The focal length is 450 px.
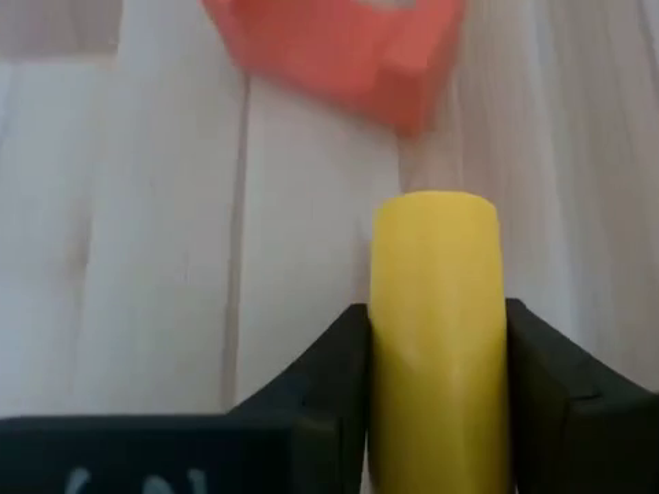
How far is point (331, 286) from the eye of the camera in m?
0.112

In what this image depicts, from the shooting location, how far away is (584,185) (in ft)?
0.355

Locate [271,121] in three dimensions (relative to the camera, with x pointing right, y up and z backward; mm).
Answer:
(-16, 34, -124)

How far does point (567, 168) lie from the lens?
110mm

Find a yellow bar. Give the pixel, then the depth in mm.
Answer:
[435,330], 81 mm

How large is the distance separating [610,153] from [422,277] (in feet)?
0.223

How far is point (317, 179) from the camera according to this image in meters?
0.119

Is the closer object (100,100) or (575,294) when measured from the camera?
(575,294)

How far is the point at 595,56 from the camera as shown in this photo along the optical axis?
11.5cm

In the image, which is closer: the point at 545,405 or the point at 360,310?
the point at 545,405

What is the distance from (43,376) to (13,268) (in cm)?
3.0

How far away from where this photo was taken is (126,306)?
0.119m

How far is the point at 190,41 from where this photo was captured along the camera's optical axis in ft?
0.434

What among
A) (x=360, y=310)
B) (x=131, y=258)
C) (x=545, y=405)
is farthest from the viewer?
(x=131, y=258)

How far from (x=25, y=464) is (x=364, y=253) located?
8.3 cm

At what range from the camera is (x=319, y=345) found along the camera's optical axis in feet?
0.269

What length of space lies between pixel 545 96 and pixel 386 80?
1.78 inches

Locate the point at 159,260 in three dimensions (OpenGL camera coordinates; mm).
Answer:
(-43, -3, -120)
